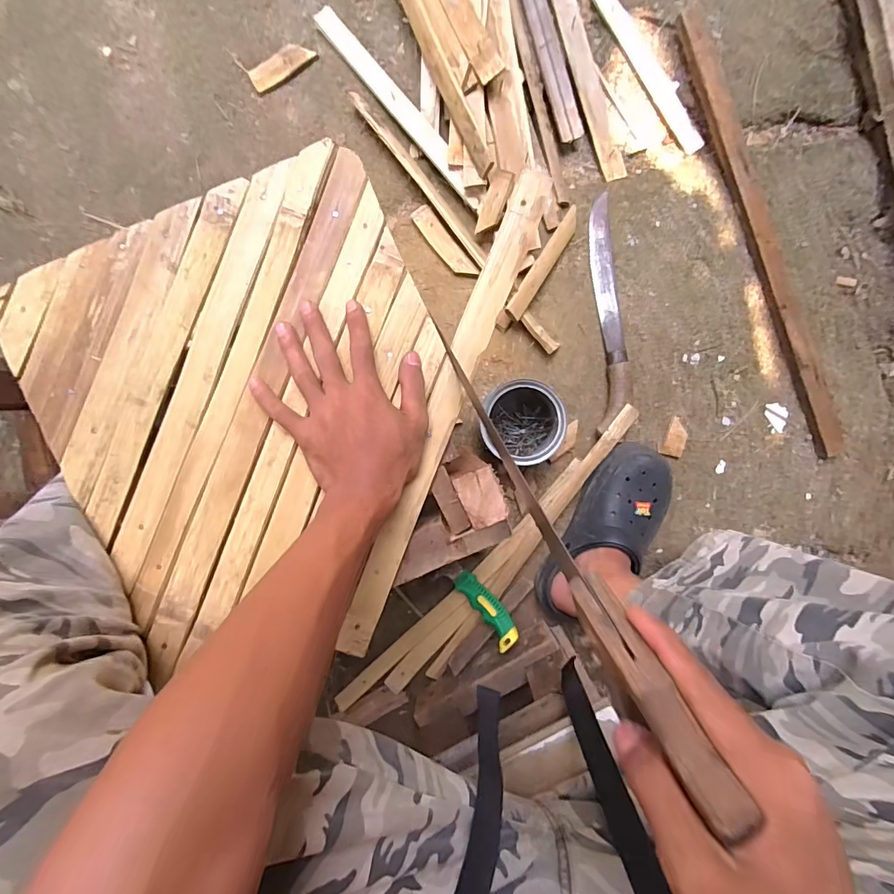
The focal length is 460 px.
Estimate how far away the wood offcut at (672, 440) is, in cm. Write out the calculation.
Opposite edges: (679, 417), (663, 455)
Physical size: about 6.1 cm
Size in pixels = sqrt((679 - 663)^2 + (455 - 417)^2) = 41 px
Distance from the camera = focal length * physical size / size in pixels = 460 * 6.1 / 41 = 68.4 cm
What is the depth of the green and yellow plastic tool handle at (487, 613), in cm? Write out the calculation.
Opposite edges: (461, 571), (513, 645)
Physical size: about 12.9 cm
Size in pixels = sqrt((513 - 461)^2 + (645 - 571)^2) = 90 px
Distance from the camera = focal length * physical size / size in pixels = 460 * 12.9 / 90 = 65.9 cm
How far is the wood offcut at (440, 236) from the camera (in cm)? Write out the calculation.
Opposite edges: (416, 209), (469, 276)
Physical size: about 12.6 cm
Size in pixels = sqrt((469 - 416)^2 + (276 - 209)^2) = 85 px
Distance from the camera = focal length * physical size / size in pixels = 460 * 12.6 / 85 = 68.2 cm
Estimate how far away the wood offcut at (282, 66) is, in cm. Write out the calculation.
Opposite edges: (255, 90), (313, 50)
Physical size: about 10.1 cm
Size in pixels = sqrt((313 - 255)^2 + (90 - 50)^2) = 70 px
Distance from the camera = focal length * physical size / size in pixels = 460 * 10.1 / 70 = 66.4 cm
